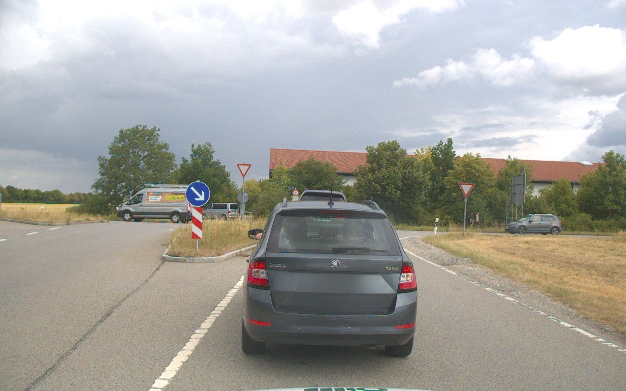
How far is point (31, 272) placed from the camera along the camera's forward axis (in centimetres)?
1028

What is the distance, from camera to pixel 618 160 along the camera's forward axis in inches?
2184

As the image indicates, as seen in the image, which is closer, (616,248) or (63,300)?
(63,300)

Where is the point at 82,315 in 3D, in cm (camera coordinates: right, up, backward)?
(-294, -147, -656)

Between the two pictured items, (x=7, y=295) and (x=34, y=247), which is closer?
(x=7, y=295)

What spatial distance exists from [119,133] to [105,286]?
44472 millimetres

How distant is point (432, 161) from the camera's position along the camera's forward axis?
60.0 m

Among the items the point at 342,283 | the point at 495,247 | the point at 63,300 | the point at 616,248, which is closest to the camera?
the point at 342,283

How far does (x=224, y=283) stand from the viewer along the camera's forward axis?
930 cm

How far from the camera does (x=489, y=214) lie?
52271 millimetres

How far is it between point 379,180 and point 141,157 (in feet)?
77.9

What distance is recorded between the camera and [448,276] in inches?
454

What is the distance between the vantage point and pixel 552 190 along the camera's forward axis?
5773cm

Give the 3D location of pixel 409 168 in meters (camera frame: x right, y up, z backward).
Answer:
(8.91, 2.21, -51.22)

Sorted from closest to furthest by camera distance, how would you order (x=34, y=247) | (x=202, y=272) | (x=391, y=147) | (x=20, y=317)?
(x=20, y=317) < (x=202, y=272) < (x=34, y=247) < (x=391, y=147)

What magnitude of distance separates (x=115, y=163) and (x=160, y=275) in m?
42.2

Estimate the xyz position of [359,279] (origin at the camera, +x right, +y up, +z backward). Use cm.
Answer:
(35, -69, -439)

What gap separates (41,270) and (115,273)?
64.8 inches

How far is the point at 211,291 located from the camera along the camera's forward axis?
8.49 m

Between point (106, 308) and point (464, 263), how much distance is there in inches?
431

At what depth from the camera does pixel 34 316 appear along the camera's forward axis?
6.52 m

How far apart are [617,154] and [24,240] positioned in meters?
57.0
